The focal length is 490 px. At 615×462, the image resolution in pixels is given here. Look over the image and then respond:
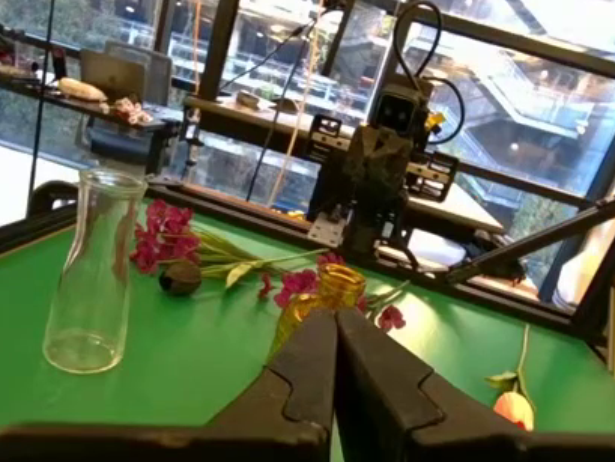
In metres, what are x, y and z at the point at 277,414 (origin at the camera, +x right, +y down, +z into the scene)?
(-0.004, 0.023, 0.059)

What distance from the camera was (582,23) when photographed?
3.257 metres

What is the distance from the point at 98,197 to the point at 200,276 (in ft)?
0.747

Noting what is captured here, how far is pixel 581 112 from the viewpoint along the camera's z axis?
3.459 metres

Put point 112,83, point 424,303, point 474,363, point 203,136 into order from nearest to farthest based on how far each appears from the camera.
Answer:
point 474,363 → point 424,303 → point 203,136 → point 112,83

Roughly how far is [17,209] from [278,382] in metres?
3.181

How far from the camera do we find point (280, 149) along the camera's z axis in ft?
3.687

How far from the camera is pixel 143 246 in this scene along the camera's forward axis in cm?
56.1

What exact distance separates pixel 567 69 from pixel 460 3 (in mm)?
852

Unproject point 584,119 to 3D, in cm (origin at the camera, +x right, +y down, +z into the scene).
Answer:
(189.6, -76.3, 346.7)

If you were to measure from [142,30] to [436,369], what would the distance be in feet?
11.003

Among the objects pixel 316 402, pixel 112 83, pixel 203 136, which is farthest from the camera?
pixel 112 83

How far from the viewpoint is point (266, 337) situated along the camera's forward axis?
49.0cm

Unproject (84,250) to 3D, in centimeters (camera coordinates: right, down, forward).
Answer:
(-15.1, 1.3, 32.0)

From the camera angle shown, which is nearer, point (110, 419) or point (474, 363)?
point (110, 419)

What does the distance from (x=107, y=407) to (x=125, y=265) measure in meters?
0.101

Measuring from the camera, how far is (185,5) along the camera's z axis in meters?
3.173

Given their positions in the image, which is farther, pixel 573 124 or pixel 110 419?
pixel 573 124

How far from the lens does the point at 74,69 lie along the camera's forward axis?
2.518m

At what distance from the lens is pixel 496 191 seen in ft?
12.155

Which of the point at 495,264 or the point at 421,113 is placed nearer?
the point at 421,113

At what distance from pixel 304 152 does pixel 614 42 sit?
3.094 metres

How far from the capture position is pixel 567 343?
0.734 m
